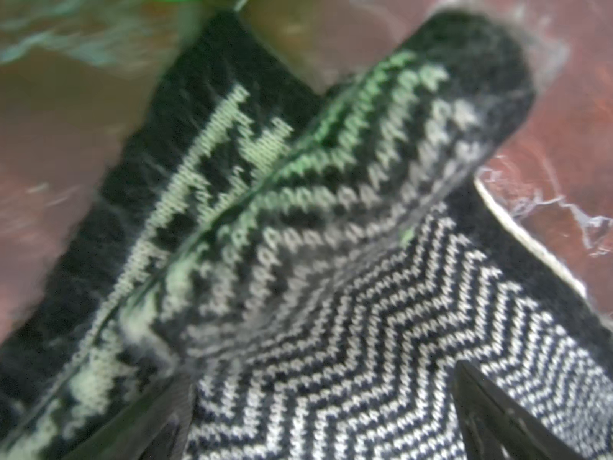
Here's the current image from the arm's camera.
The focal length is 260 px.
Out of the spot at pixel (166, 441) and the spot at pixel (560, 268), which one is the farther away?
It would be the spot at pixel (560, 268).
Which object has the greater depth, the spot at pixel (267, 360) or the spot at pixel (176, 362)?
The spot at pixel (267, 360).
distance camera the spot at pixel (361, 299)
Answer in cm.
About 10.8 cm from the camera.
What's the length of the vector from the spot at pixel (416, 384) to the spot at pixel (453, 197) (cm)?
About 8.0 cm, straight-line.
The spot at pixel (416, 384) is how far from the camera (cm)?
Looks like 11.2 cm.
How far does the spot at pixel (166, 441) sit from the spot at pixel (176, 362) (cm)?
About 2.6 cm, straight-line.
